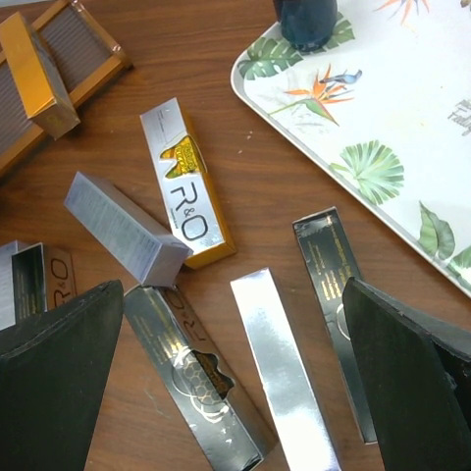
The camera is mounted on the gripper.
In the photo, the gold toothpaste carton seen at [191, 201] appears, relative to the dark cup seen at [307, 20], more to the left.
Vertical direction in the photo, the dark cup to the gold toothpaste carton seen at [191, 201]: down.
